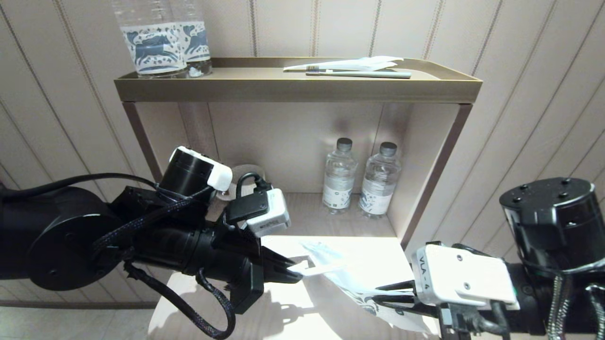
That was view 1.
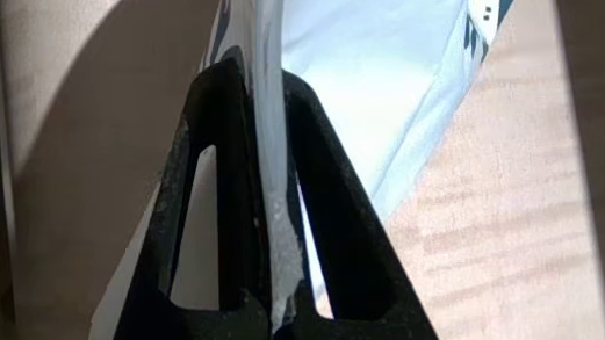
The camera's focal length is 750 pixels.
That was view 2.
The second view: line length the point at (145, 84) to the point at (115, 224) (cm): 4.6
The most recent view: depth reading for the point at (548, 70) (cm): 30.9
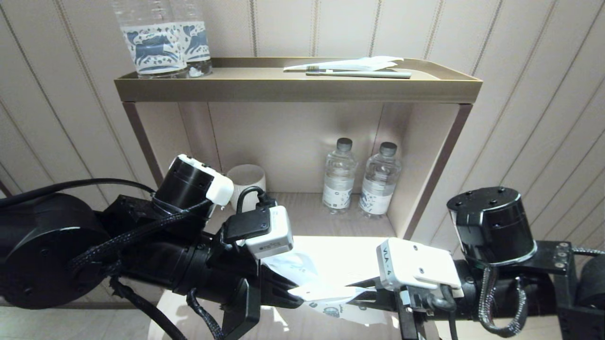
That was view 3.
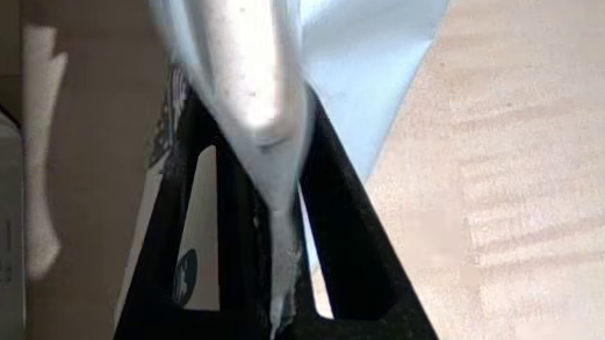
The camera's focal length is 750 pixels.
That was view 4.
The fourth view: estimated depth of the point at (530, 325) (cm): 24.7
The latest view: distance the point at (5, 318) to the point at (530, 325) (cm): 53.2
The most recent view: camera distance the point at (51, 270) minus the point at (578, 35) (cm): -7.0
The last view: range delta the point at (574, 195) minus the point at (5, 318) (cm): -38.7
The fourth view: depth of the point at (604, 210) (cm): 26.7
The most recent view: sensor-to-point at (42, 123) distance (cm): 22.0
